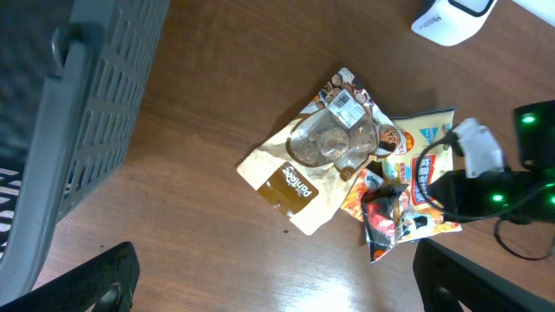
Find the left/right offset of the snack packet at 301,169 relative to the tips of the gripper.
Roughly 0.033 metres right for the snack packet at 301,169.
Please estimate how far the snack packet at 301,169 lies ahead of the gripper tips along its pointing axis.
Roughly 0.297 metres ahead of the tips.
